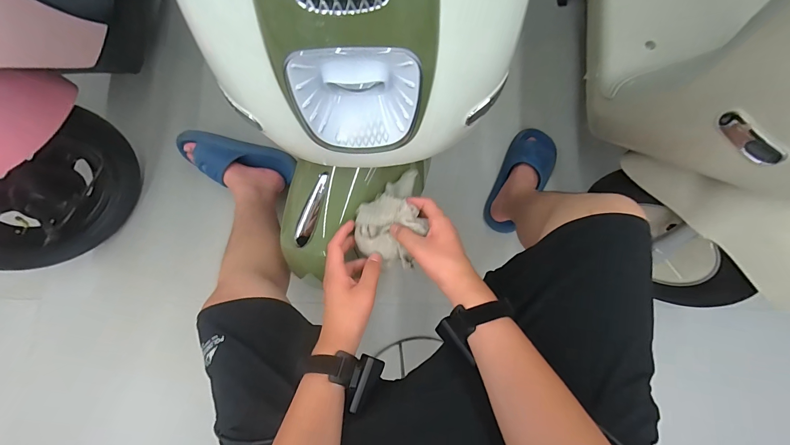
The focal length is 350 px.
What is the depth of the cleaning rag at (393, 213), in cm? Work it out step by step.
Endpoints: (410, 168), (410, 267)
Physical size ≈ 14.3 cm
Apparent size = 267 − 168 = 99 px
Distance = focal length × physical size ÷ apparent size = 350 × 14.3 ÷ 99 = 50.6 cm
